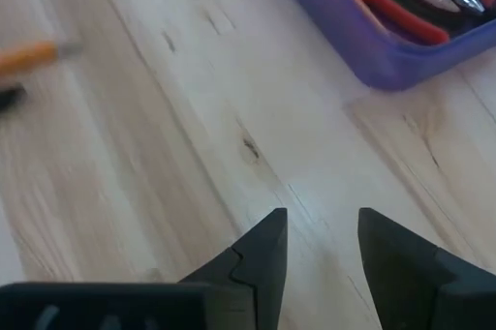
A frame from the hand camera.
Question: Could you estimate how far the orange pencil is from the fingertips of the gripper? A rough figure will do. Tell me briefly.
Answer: Approximately 167 millimetres.

